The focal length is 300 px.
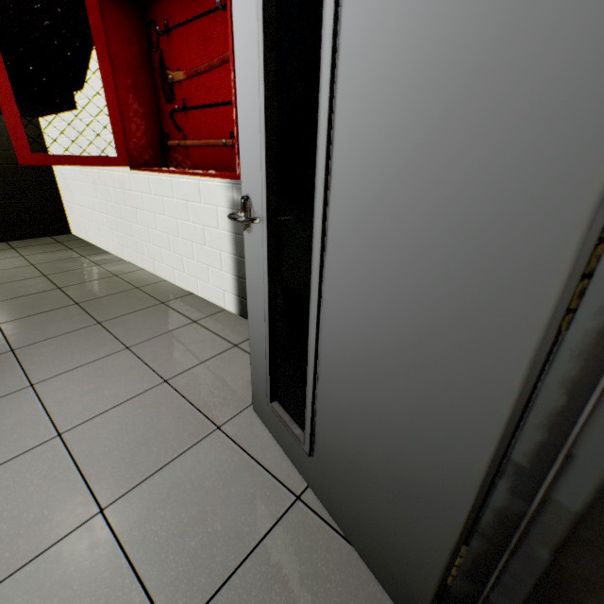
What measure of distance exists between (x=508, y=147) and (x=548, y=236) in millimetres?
131

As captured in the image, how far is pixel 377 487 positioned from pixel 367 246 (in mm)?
642

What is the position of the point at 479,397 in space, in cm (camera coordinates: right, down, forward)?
(30, 16, 52)

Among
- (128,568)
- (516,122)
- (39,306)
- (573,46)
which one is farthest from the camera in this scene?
(39,306)

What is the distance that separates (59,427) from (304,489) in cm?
117

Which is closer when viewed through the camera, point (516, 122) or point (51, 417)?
point (516, 122)

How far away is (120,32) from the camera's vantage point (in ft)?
6.53

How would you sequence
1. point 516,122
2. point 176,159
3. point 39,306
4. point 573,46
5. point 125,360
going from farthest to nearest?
point 39,306, point 176,159, point 125,360, point 516,122, point 573,46

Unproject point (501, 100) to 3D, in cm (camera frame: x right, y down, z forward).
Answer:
(27, -27, 40)

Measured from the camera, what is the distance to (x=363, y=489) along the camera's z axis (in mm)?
868

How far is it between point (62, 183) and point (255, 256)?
4933mm

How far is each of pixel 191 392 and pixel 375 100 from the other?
62.0 inches

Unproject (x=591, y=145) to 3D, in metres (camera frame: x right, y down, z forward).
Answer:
(0.33, -0.18, 0.34)

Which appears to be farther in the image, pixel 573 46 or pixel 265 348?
pixel 265 348

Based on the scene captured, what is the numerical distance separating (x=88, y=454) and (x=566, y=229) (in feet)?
5.60

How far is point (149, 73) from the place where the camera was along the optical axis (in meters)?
2.18

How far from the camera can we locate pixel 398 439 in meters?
0.70

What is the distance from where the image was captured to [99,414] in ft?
4.87

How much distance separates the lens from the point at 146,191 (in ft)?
9.33

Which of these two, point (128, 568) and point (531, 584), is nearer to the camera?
point (531, 584)

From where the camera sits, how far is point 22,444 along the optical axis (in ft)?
4.32

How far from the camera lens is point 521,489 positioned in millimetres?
573

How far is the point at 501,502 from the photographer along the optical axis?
607 millimetres
